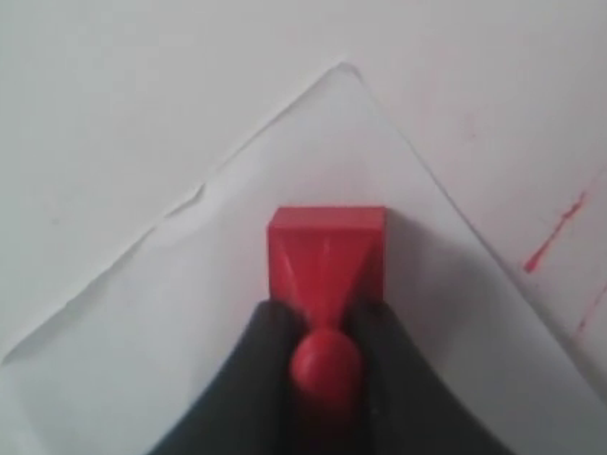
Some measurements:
Q: Tell me if the spot at pixel x=52, y=101 is beyond 0.2 meters from the camera. (yes/no)
A: no
Q: how far the spot at pixel x=344, y=371 from the spot at pixel x=28, y=423
A: roughly 0.090 meters
Q: Could you estimate how far the spot at pixel x=114, y=90 is from the camera?
A: roughly 0.141 meters
Q: Does the spot at pixel x=28, y=423 lie farther from the camera than the spot at pixel x=344, y=371? (yes/no)
A: yes
Q: The spot at pixel x=269, y=165 is how far from the camera?
A: roughly 0.140 meters
